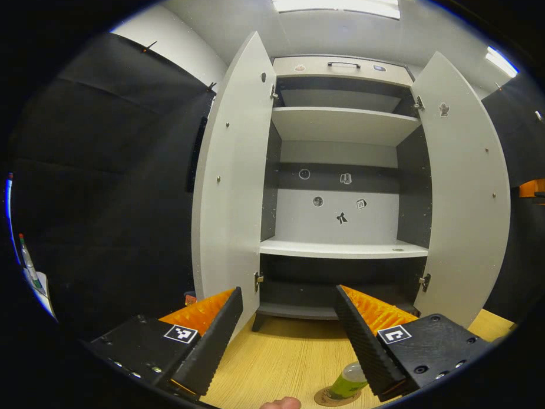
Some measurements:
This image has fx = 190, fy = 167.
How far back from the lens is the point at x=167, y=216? around 81.7cm
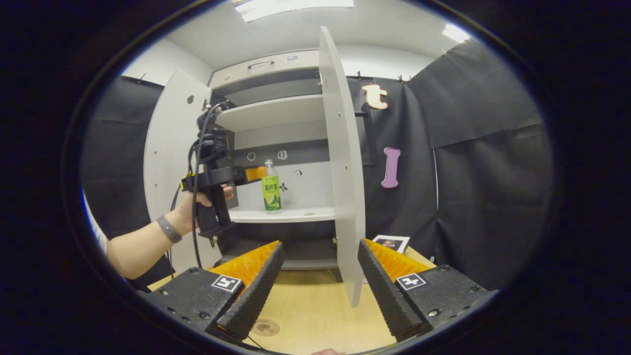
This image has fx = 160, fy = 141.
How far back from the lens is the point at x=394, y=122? around 90.8cm
